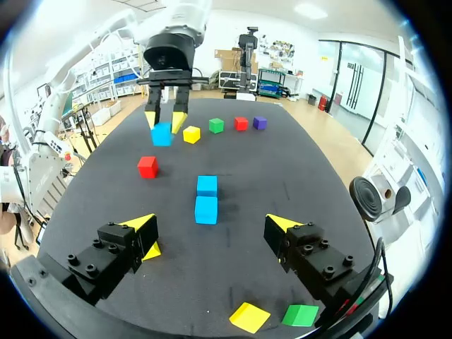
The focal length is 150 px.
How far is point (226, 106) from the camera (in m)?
0.572
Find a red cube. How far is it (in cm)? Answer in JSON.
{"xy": [148, 165], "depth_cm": 25.4}
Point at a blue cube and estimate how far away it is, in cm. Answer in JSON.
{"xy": [206, 206], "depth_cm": 19.7}
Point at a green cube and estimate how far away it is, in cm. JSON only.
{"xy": [215, 123], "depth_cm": 38.9}
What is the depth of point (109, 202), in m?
0.218
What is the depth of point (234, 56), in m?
3.159
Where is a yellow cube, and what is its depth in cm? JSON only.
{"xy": [192, 133], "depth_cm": 34.8}
